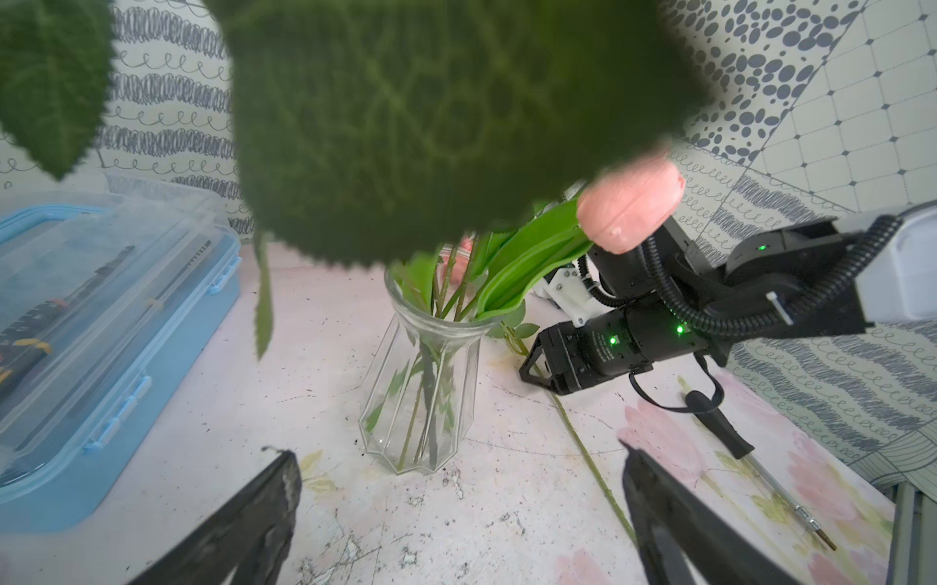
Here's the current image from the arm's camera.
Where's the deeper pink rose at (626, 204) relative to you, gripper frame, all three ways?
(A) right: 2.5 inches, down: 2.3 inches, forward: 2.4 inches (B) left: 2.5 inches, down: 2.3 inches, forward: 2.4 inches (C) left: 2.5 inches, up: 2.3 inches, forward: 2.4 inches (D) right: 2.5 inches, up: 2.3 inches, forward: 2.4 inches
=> D
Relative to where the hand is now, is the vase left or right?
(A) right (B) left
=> B
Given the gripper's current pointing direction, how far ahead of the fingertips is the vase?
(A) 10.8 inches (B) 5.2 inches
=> B
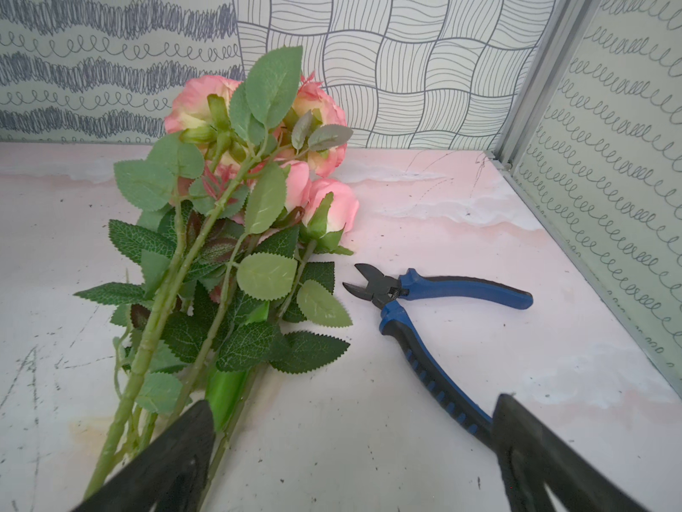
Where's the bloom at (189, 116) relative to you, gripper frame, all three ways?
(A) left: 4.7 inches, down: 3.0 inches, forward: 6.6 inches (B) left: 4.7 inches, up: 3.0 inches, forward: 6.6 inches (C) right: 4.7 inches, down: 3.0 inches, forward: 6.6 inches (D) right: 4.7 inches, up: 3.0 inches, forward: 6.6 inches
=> B
